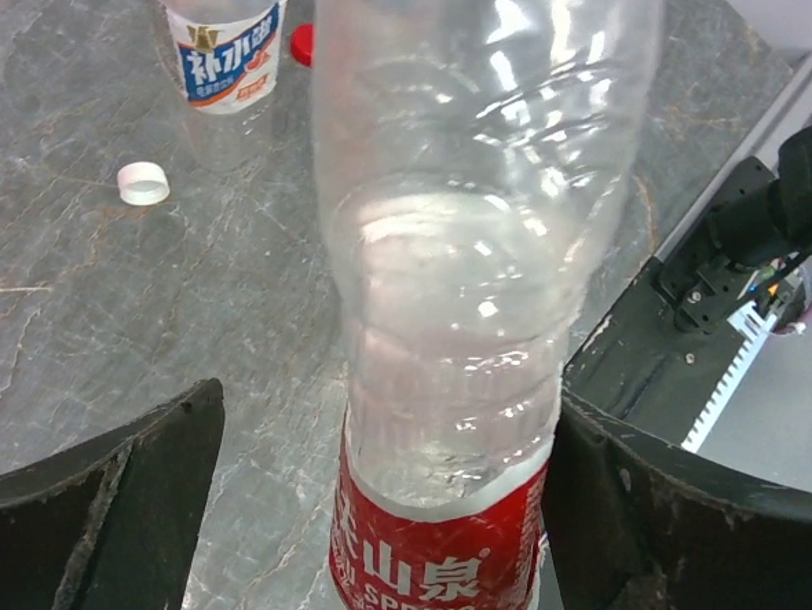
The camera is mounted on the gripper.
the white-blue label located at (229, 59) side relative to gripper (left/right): left
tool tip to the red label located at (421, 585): 0.062 metres
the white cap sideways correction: left 0.150 metres
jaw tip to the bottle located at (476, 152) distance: 0.084 metres
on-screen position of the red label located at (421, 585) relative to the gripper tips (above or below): below
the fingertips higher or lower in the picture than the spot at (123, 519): higher
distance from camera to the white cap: 0.348 metres
